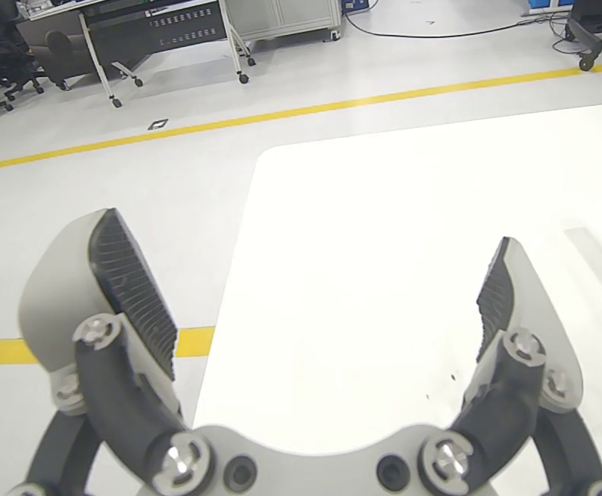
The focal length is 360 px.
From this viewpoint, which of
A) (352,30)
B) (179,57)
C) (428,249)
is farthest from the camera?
(179,57)

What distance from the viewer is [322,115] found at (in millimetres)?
1947

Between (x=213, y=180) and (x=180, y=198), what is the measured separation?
171 millimetres

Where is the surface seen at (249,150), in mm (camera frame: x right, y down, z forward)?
(-263, -501, 1854)

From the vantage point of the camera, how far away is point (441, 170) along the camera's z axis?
426mm

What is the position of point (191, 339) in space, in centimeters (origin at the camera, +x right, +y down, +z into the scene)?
(-33.2, 27.9, 114.9)

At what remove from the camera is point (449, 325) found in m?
0.303

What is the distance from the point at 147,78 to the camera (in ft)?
9.669

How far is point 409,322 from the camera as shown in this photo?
31.3cm

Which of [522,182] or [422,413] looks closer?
[422,413]

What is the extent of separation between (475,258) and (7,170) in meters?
2.901

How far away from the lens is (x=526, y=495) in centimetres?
21.8

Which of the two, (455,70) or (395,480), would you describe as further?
(455,70)

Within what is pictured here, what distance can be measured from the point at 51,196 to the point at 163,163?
63.5 centimetres

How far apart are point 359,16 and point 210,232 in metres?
2.687

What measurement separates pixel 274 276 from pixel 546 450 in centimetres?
31.0

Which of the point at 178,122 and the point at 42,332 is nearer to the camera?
the point at 42,332

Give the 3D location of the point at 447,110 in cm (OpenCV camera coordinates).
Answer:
(73.9, -69.2, 174.0)

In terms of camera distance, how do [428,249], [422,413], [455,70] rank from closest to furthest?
1. [422,413]
2. [428,249]
3. [455,70]

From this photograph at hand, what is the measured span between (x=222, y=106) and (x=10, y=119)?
2.106 meters

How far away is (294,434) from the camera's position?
0.279 m

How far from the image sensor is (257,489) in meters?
0.062

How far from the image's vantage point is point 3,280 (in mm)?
1595
